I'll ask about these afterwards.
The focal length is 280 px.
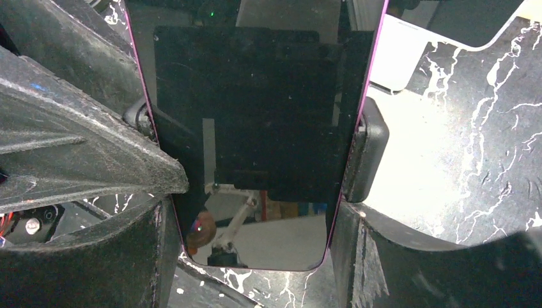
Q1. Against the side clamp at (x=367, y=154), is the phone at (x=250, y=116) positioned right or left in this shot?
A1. left

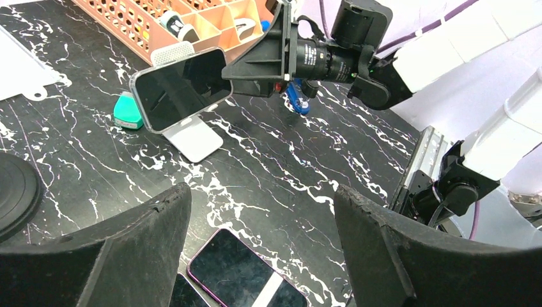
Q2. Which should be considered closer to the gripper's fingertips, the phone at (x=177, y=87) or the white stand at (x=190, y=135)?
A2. the phone

